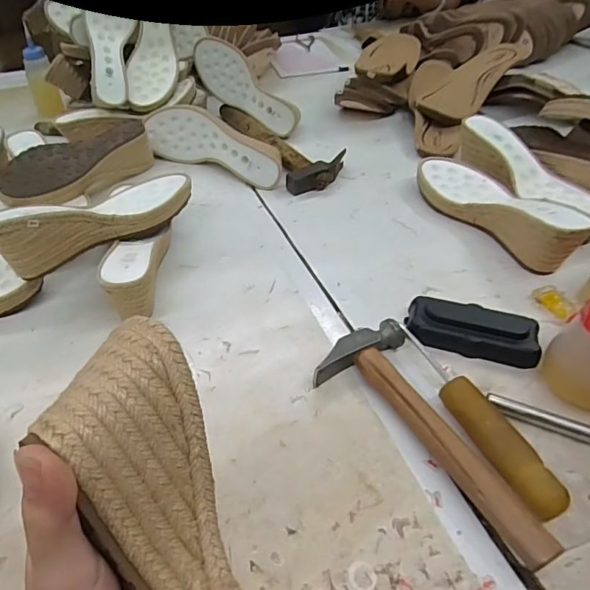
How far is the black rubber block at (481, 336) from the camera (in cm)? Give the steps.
Edges: (404, 317), (541, 352)
True size ≈ 12.9 cm
Size in pixels = sqrt((541 - 404)^2 + (352 - 317)^2) = 141 px
Focal length ≈ 460 px
Depth = focal length * true size / size in pixels = 460 * 12.9 / 141 = 42.1 cm
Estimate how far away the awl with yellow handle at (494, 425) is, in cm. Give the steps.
Edges: (398, 326), (562, 514)
True size ≈ 19.3 cm
Size in pixels = sqrt((562 - 398)^2 + (514 - 326)^2) = 249 px
Depth = focal length * true size / size in pixels = 460 * 19.3 / 249 = 35.7 cm
